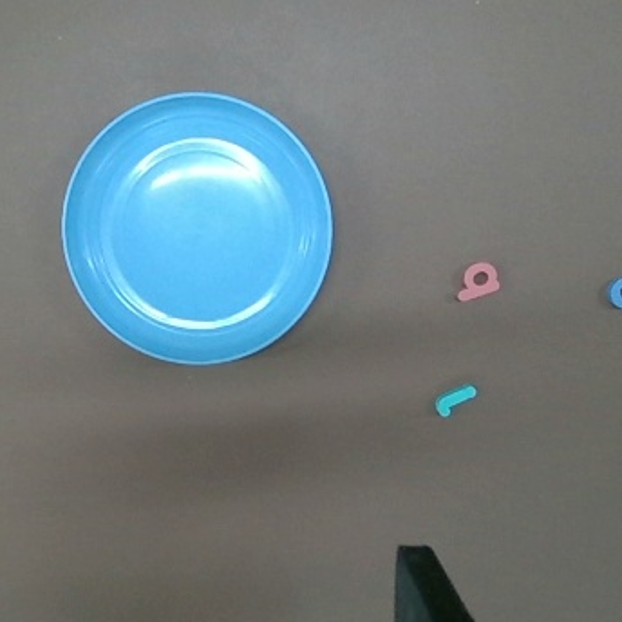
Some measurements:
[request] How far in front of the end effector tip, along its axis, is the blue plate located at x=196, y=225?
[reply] about 37.4 cm
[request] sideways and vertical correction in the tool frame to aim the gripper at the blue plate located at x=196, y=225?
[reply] left by 2.0 cm, up by 8.4 cm
